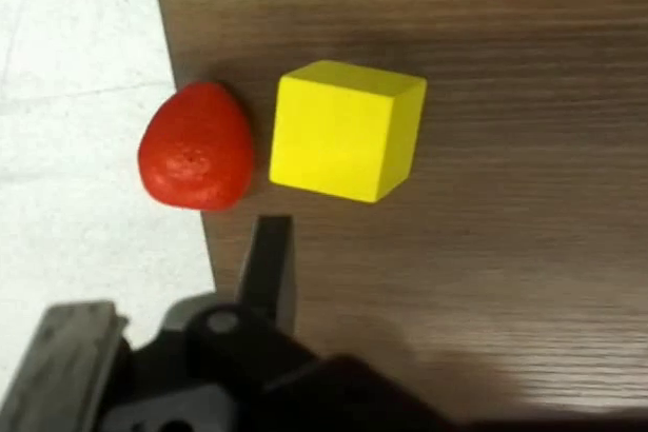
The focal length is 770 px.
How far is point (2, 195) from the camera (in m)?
1.192
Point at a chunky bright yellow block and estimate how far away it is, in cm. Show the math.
Pixel: (348, 106)
Opposite edges: (275, 117), (415, 144)
Size in pixels = sqrt((415 - 275)^2 + (144 - 117)^2) = 143 px
True size: about 5.1 cm
Depth = focal length * true size / size in pixels = 770 * 5.1 / 143 = 27.5 cm
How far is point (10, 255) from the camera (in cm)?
123.3
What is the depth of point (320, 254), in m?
0.317
